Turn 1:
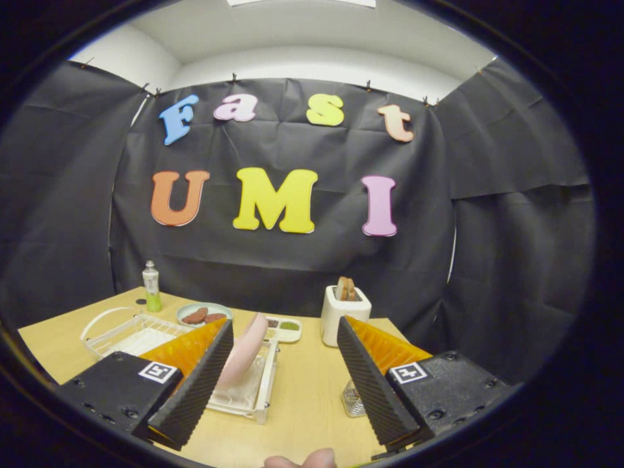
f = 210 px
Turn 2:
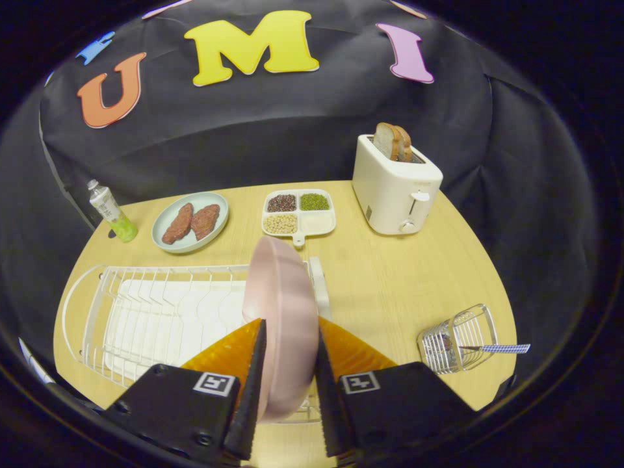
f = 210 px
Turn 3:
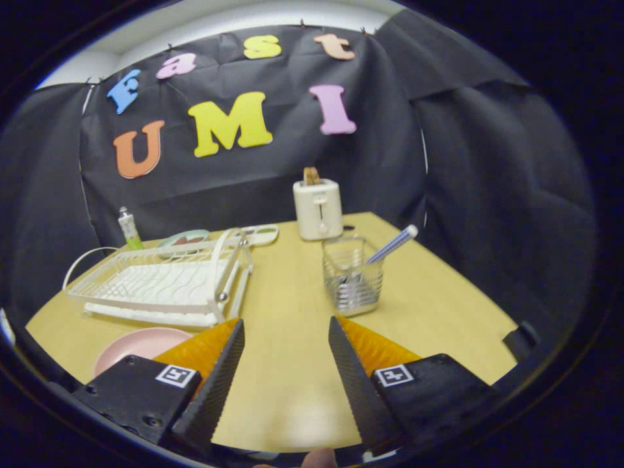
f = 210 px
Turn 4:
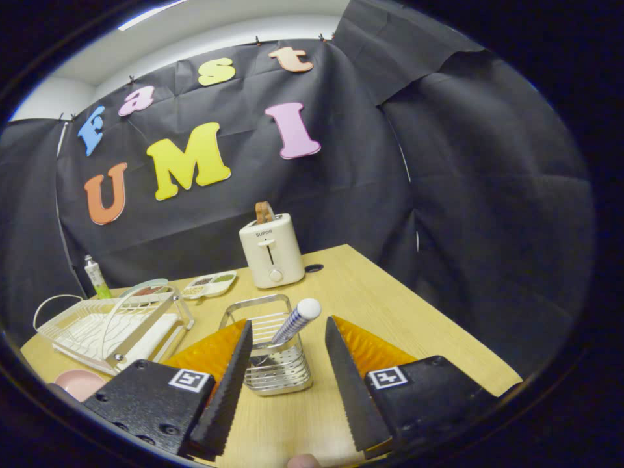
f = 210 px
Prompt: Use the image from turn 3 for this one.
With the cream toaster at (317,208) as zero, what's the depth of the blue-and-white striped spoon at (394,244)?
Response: Around -12.3 inches, I think.

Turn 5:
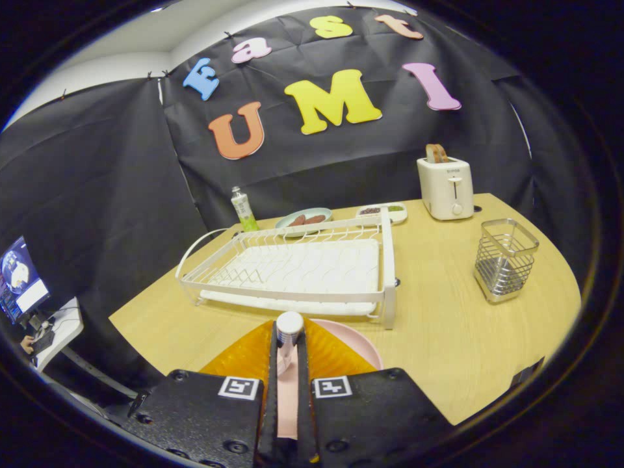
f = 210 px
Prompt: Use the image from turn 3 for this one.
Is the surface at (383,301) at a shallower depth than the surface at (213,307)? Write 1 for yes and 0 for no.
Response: 0

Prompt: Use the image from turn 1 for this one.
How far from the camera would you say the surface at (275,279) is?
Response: Roughly 31.9 inches.

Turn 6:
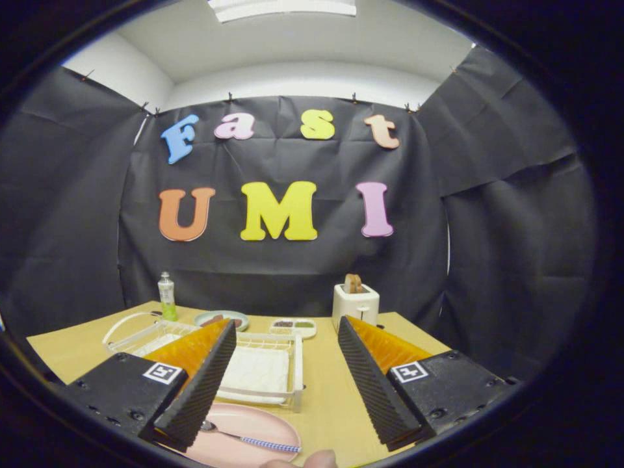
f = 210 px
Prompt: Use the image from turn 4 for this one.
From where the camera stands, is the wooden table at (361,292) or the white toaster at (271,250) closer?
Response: The wooden table, I think.

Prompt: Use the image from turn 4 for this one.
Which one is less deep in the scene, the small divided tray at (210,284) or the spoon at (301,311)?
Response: Going with the spoon.

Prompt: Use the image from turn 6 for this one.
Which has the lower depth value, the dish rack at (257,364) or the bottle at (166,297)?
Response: I'd say the dish rack.

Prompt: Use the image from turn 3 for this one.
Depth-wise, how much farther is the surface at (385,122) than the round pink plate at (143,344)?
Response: By about 23.7 inches.

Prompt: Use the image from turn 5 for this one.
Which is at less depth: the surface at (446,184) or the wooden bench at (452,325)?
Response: The wooden bench at (452,325) is in front.

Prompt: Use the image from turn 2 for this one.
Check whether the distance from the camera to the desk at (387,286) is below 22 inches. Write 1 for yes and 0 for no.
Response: 1

